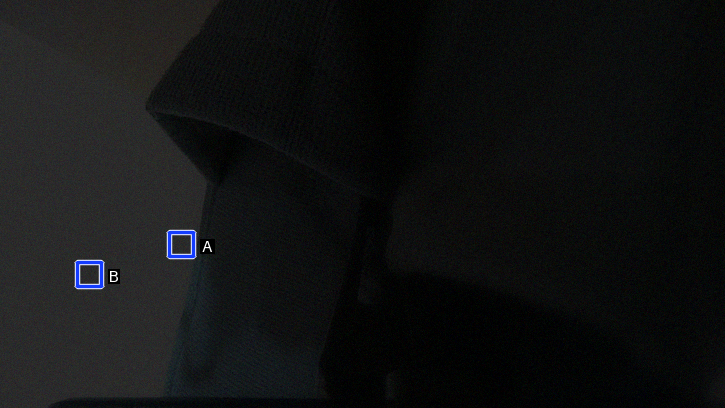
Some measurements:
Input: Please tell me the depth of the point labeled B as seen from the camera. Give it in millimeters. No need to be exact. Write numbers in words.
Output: two hundred seventy-one millimetres
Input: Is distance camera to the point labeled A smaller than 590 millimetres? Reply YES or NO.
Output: YES
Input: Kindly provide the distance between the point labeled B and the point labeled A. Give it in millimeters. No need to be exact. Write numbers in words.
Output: ninety-four millimetres
